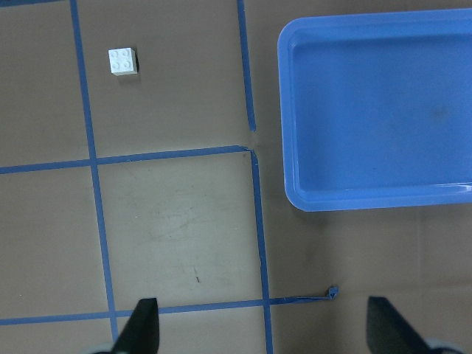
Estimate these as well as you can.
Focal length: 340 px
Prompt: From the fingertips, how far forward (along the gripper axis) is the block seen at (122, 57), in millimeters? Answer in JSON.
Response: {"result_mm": 340}

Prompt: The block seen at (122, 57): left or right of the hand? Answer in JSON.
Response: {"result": "left"}

